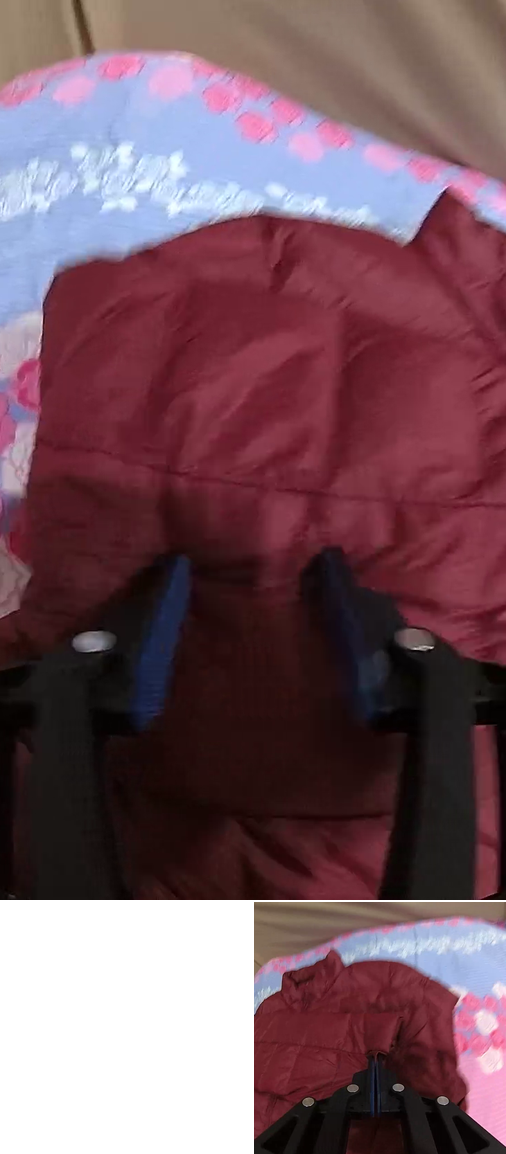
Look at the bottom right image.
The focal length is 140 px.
Question: Which of these two is further from the camera: the point at <405, 1089>, the point at <269, 946>?
Answer: the point at <269, 946>

Question: Identify whichever of the point at <469, 1018> and the point at <373, 941> lies farther from the camera.
Answer: the point at <373, 941>

Question: How distant is the point at <269, 946> from the point at <360, 1104>?
Answer: 59 centimeters

Question: The point at <351, 906> or the point at <360, 1104>, farther from camera?
Answer: the point at <351, 906>

Question: 53 centimeters: is the point at <286, 922> farther than that from the camera? Yes or no?
Answer: no

Question: Length of the straight line joining the point at <286, 922> and the point at <469, 1018>?
Answer: 53 centimeters

